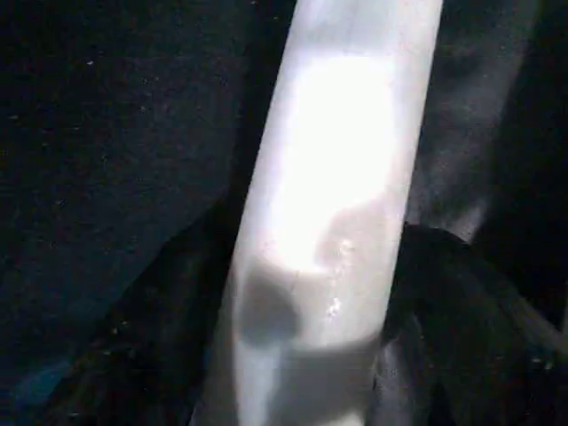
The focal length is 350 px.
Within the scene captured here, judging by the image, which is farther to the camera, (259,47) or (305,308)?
(259,47)

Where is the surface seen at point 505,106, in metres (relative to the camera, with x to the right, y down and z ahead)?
(0.075, -0.037, 0.116)

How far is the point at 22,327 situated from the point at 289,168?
10.5 centimetres

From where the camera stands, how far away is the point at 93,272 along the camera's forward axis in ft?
0.377

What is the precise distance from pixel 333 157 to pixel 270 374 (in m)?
0.049

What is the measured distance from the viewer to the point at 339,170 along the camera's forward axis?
0.079 meters

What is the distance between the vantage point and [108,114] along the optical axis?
0.383 feet

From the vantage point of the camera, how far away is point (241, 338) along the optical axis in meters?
0.076

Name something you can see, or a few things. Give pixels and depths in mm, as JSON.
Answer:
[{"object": "tube", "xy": [338, 177], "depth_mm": 79}]

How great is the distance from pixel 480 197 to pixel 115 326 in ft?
0.368

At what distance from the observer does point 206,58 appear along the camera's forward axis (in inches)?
4.61

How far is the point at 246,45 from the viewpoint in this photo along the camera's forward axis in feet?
0.384

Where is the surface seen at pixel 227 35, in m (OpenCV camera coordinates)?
(-0.018, -0.061, 0.117)

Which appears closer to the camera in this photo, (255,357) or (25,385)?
(255,357)

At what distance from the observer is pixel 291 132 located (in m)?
0.082

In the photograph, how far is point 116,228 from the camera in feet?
0.378

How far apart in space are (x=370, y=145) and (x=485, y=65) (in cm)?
6.9
